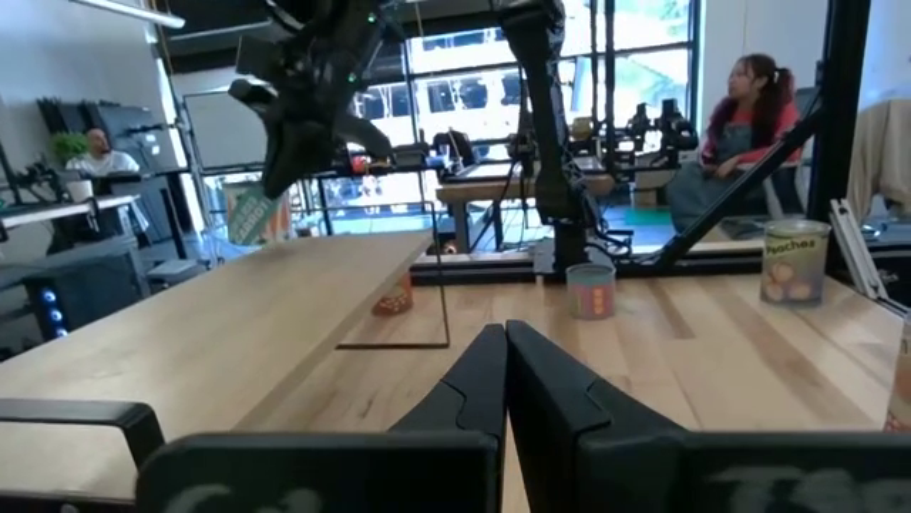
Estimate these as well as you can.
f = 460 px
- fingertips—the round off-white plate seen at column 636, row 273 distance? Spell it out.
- no round off-white plate in this image
- Does the photo show a can? Reply YES or NO.
- YES
